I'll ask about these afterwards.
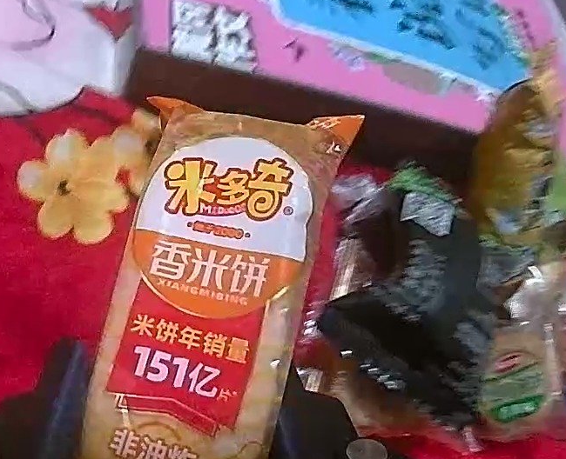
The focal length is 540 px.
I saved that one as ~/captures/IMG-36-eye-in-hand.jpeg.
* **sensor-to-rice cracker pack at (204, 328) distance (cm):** 9.5
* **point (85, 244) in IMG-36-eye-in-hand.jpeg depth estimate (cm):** 12.5
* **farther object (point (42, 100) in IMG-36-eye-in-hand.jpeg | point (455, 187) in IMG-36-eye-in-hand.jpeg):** point (455, 187) in IMG-36-eye-in-hand.jpeg
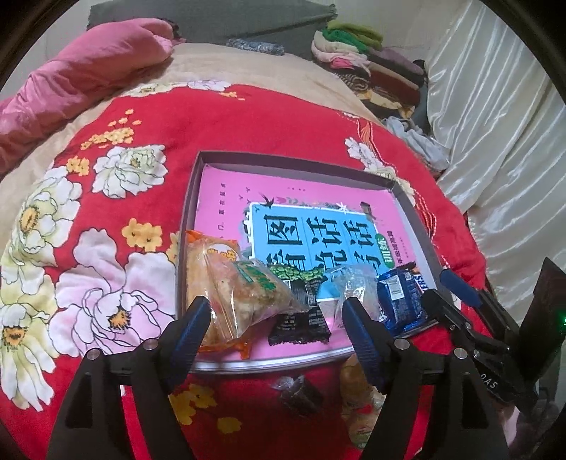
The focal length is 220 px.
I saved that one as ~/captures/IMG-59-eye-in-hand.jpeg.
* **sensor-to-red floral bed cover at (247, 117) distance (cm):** 36.2
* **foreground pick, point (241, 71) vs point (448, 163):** point (241, 71)
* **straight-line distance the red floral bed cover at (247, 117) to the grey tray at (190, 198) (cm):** 25.5
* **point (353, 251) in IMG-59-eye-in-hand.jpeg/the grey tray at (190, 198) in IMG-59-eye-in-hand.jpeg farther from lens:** point (353, 251) in IMG-59-eye-in-hand.jpeg
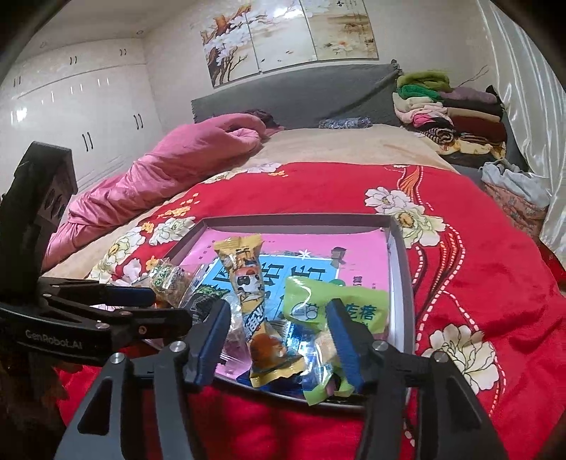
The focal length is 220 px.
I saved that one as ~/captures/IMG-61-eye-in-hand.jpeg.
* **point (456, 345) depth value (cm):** 13.7
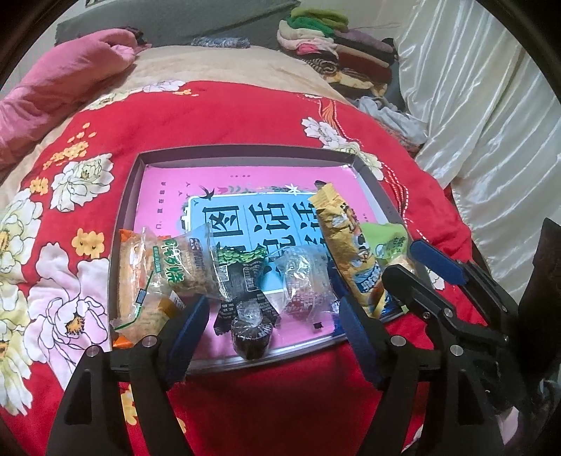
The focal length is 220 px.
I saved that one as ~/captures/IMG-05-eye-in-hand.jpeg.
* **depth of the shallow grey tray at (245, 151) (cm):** 25.2
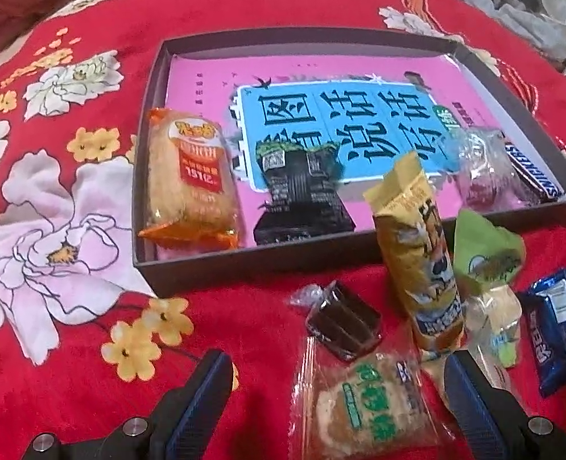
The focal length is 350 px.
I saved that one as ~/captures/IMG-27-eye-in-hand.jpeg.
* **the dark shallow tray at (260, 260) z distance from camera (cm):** 15.7
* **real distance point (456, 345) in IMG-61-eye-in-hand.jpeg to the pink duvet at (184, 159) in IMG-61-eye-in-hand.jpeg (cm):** 87.2
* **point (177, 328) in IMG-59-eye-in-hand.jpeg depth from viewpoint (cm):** 8.2
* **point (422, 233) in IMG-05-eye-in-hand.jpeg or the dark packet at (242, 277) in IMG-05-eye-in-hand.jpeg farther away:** point (422, 233) in IMG-05-eye-in-hand.jpeg
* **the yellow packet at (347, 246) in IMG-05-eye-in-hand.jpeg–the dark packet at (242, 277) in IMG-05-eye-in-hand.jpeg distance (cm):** 7.9
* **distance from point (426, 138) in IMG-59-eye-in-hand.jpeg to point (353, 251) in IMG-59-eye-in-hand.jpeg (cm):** 143.2
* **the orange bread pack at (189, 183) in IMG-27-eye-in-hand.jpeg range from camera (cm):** 17.1
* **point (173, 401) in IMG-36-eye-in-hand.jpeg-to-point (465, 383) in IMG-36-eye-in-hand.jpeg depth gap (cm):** 4.0
